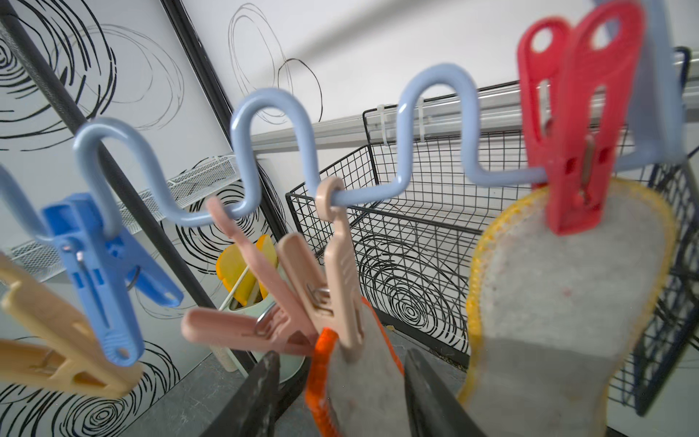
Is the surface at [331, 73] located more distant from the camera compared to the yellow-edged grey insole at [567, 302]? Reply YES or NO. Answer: YES
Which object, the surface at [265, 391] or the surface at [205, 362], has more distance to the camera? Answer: The surface at [205, 362]
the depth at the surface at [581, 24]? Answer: 2.4 in
